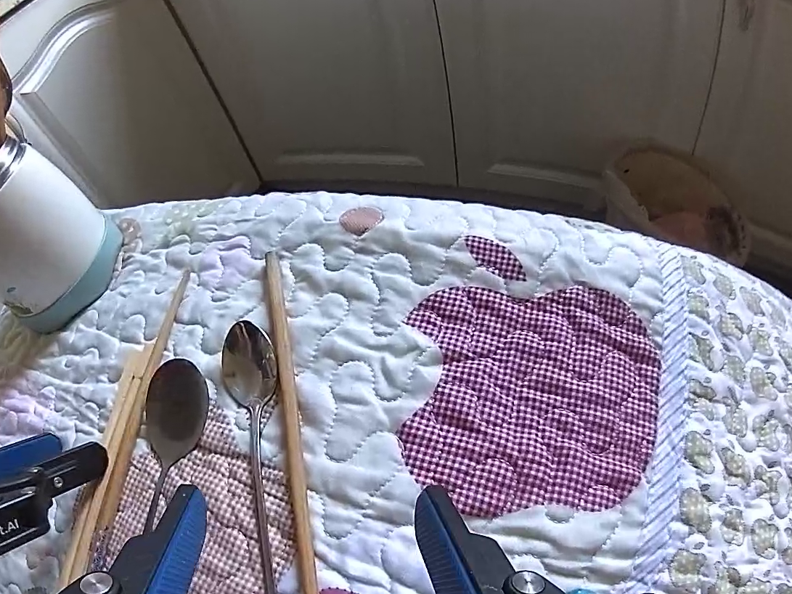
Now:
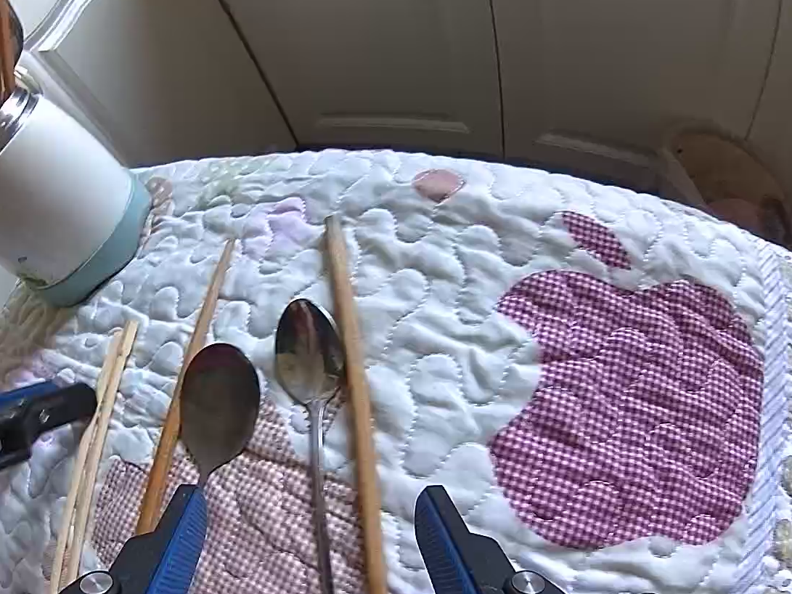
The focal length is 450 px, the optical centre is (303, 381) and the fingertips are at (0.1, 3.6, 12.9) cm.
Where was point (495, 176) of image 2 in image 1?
[411, 210]
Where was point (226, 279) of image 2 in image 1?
[183, 306]
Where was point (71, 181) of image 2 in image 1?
[54, 223]
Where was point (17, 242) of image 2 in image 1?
[6, 275]
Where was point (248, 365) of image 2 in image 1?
[200, 377]
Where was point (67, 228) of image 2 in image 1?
[49, 263]
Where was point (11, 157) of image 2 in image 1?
[3, 200]
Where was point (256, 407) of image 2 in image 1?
[207, 411]
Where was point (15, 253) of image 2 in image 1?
[4, 284]
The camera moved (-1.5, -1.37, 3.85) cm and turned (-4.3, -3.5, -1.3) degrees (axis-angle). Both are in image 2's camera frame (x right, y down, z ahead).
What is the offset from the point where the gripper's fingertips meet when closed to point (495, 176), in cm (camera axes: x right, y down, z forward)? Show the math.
Same point in image 1: (411, 210)
Lens distortion: too large to triangulate
Depth by eye ≈ 18.6 cm
Right of the camera ≈ 9.2 cm
Down from the camera ≈ -9.9 cm
From the fingertips = (right, down, depth) − fingertips = (9.2, -9.9, 18.6) − (0.1, 3.6, 12.9) = (9.1, -13.5, 5.7) cm
Between the fingers? no
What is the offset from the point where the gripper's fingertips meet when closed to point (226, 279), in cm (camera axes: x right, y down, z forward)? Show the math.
Same point in image 1: (183, 306)
Lens distortion: too large to triangulate
Depth by eye ≈ 22.0 cm
Right of the camera ≈ -3.9 cm
Down from the camera ≈ -5.2 cm
From the fingertips = (right, down, depth) − fingertips = (-3.9, -5.2, 22.0) − (0.1, 3.6, 12.9) = (-4.0, -8.8, 9.1) cm
Between the fingers? no
